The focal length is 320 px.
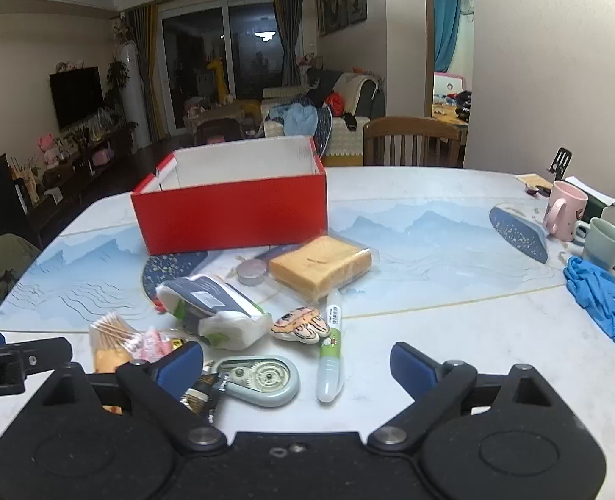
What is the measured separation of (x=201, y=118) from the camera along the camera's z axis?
10.506 ft

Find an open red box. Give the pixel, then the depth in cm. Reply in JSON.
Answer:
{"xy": [233, 215], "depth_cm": 42.6}

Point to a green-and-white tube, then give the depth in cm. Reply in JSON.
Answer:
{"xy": [333, 346], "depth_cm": 28.6}

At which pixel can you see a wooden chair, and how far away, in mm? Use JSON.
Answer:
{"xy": [411, 143], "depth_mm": 1245}

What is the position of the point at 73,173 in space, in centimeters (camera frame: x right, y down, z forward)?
(-232.6, -81.4, 245.4)

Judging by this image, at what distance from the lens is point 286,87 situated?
13.778 ft

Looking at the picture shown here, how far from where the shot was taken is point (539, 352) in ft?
0.888

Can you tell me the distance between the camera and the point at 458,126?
118.25 inches

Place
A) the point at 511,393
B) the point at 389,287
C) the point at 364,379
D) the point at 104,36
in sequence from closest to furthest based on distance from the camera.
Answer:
1. the point at 511,393
2. the point at 364,379
3. the point at 389,287
4. the point at 104,36

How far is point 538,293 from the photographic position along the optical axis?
0.350 m

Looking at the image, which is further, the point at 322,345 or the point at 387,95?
the point at 387,95

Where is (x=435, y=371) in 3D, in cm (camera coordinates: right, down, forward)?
(4.2, 3.8, 9.0)

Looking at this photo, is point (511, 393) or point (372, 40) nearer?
point (511, 393)

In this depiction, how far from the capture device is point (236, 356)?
0.280 m

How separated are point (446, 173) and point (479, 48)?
70.1cm

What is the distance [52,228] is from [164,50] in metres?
3.305

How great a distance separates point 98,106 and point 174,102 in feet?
4.404

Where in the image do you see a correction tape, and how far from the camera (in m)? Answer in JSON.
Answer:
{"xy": [259, 380], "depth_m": 0.260}

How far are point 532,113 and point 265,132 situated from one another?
1.557 m

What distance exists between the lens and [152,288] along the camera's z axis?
39.1cm

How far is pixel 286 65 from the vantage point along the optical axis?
13.803 feet
